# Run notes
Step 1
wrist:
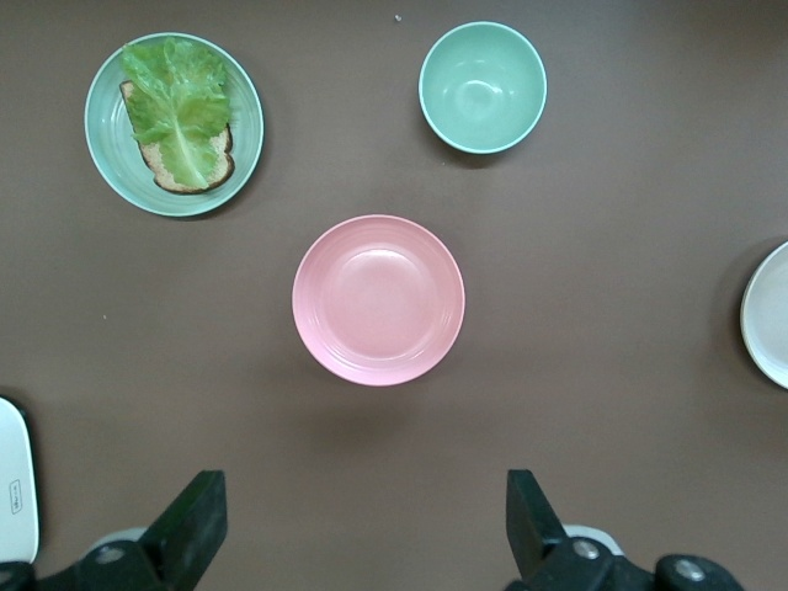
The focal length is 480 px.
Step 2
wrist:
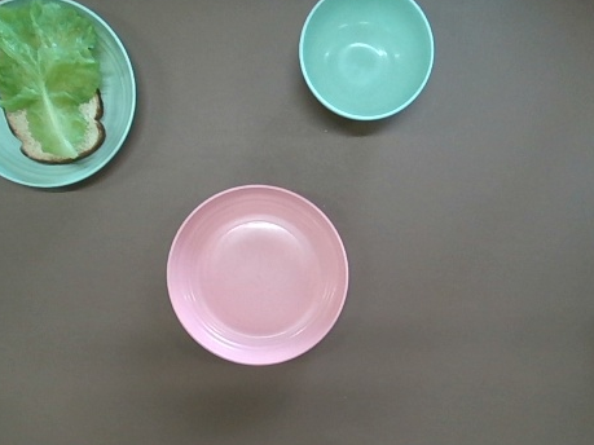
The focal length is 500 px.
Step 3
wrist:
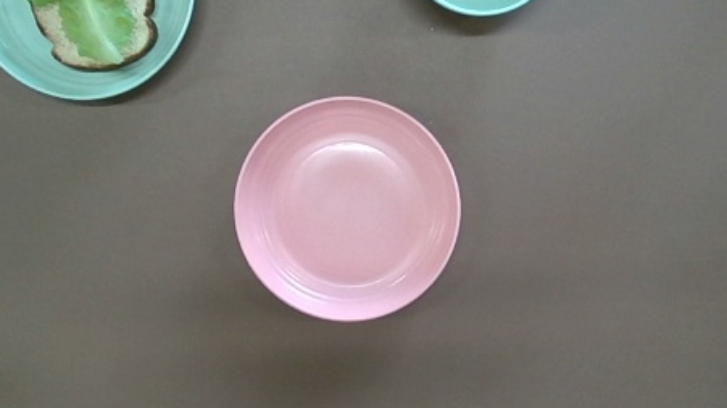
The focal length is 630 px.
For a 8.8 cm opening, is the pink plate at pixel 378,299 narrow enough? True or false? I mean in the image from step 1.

False.

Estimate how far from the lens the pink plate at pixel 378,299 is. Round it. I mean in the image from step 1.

Depth: 57 cm.

